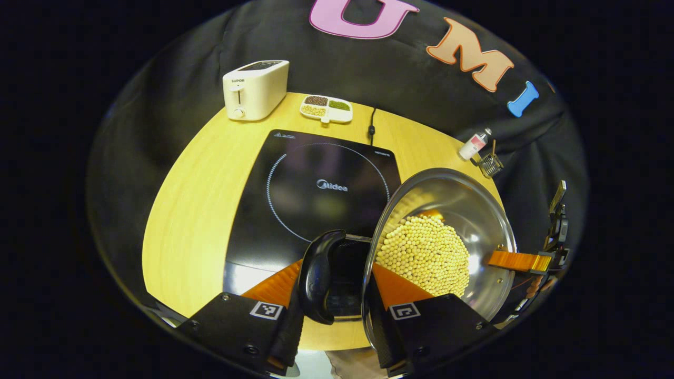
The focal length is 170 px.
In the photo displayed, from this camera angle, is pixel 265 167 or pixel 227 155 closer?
pixel 265 167

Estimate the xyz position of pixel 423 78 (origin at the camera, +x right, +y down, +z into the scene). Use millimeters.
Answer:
(280, -429, 370)

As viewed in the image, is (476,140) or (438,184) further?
(476,140)

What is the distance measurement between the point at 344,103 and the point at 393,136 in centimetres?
19.8

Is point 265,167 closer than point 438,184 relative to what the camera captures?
No

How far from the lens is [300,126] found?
38.9 cm

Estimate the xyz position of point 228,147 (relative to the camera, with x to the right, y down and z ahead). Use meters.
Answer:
(-0.245, -0.117, 0.305)

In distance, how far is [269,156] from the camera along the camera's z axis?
0.267 metres

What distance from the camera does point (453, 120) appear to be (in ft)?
1.646

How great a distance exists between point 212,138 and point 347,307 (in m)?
0.469

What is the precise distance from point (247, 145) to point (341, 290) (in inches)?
14.10

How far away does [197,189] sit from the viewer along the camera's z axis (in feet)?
0.788

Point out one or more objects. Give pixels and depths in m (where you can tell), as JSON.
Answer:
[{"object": "power cord", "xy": [371, 127]}, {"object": "wire basket", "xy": [489, 166]}, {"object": "cream toaster", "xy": [255, 90], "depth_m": 0.272}, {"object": "round wooden table", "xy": [195, 200], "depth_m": 0.228}, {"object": "small bottle", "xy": [473, 144], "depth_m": 0.438}, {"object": "steel pot", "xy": [473, 211], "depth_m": 0.186}]

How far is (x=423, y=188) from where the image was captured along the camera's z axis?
17.2 centimetres

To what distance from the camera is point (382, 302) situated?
0.238 feet

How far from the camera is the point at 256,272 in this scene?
180 mm

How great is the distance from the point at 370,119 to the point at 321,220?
1.368 feet

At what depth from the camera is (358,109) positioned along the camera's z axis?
1.627ft
